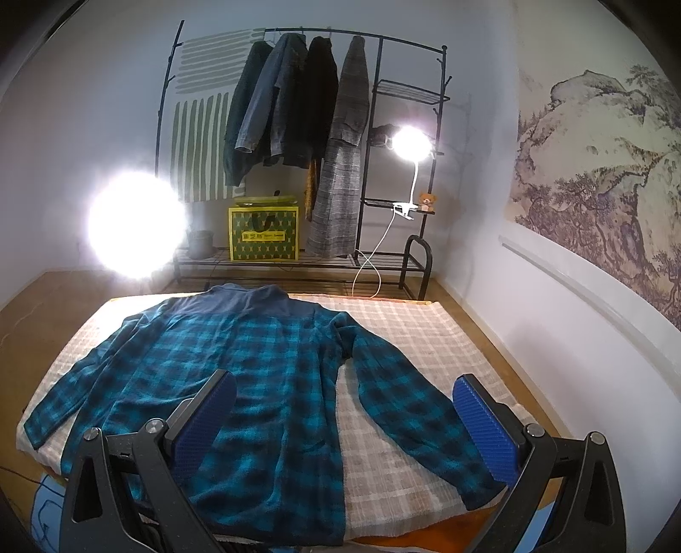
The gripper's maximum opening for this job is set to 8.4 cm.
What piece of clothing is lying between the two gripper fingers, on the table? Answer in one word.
Shirt
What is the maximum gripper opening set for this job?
8.4 cm
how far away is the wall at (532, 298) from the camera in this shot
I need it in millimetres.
About 955 mm from the camera.
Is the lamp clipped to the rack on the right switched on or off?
Switched on
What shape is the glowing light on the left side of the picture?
It looks like a round ball of light.
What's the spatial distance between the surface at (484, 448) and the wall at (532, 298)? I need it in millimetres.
Somewhere around 1187 mm.
